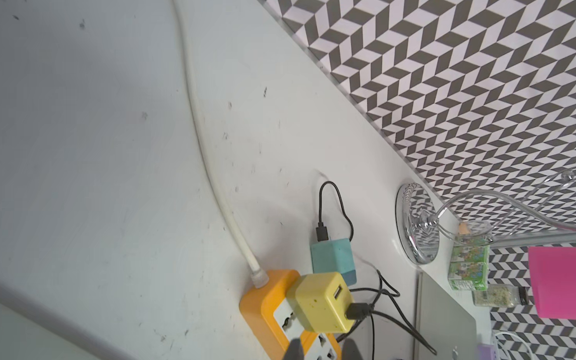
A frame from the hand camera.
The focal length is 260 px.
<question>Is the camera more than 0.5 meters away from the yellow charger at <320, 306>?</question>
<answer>no</answer>
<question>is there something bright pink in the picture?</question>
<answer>yes, there's a bright pink thing over on the right side.</answer>
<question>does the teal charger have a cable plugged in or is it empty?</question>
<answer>cable plugged in</answer>
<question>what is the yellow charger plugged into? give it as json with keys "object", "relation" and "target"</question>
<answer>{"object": "yellow charger", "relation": "plugged into", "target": "orange and white power strip"}</answer>
